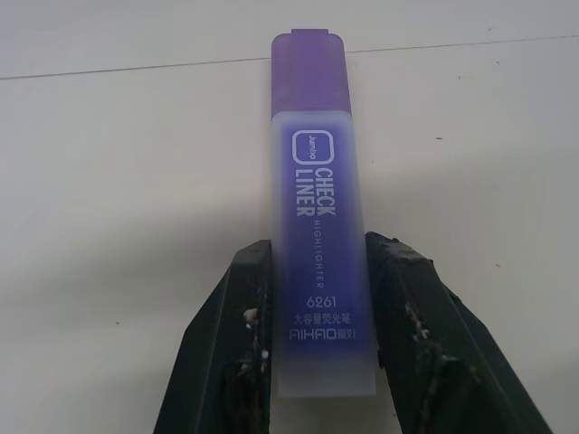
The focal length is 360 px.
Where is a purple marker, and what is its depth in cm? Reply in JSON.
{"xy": [324, 345], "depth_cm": 8.0}
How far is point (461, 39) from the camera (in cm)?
15.9
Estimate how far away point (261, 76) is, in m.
0.14
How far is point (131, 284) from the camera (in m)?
0.11
